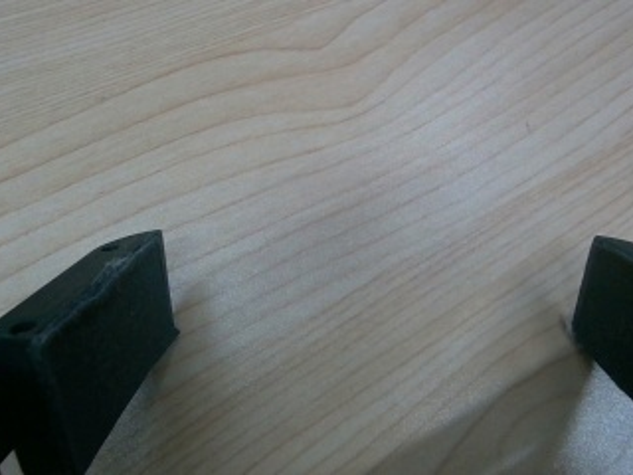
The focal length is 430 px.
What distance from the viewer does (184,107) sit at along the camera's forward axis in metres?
0.128

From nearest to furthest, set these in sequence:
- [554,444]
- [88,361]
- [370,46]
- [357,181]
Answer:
[88,361], [554,444], [357,181], [370,46]

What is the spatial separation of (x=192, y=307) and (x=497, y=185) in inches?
3.35

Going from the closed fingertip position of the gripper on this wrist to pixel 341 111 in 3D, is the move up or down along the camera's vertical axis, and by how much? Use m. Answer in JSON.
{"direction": "up", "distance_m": 0.045}

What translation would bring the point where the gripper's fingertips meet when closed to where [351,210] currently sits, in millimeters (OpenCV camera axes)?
(-5, -15, 0)

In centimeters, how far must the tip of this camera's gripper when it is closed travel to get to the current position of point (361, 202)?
1.7

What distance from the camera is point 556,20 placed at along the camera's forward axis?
141 millimetres

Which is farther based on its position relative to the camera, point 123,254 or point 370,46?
point 370,46

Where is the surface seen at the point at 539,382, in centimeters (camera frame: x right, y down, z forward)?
(5.0, 3.2, 9.3)

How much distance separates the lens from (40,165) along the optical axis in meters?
0.121

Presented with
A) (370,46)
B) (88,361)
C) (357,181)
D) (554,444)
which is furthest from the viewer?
(370,46)

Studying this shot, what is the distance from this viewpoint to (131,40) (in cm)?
14.0

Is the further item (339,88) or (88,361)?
(339,88)

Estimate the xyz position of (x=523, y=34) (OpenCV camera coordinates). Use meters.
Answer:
(0.068, -0.067, 0.139)

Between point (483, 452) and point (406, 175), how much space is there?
0.226 ft

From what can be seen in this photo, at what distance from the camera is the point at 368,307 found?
0.101 m

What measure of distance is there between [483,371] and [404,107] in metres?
0.076

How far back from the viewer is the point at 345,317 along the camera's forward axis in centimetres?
10.1

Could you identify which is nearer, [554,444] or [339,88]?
[554,444]

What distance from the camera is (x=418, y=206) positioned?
112mm

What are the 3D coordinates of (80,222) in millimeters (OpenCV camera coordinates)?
(-61, -4, 113)

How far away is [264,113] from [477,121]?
63 mm

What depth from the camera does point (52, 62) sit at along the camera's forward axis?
13.7cm

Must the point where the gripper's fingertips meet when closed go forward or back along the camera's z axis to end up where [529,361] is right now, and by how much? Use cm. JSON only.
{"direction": "back", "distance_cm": 1.8}

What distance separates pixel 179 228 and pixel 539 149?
0.101 metres

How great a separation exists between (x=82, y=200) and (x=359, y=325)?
80mm

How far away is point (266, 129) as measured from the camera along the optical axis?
0.124 metres
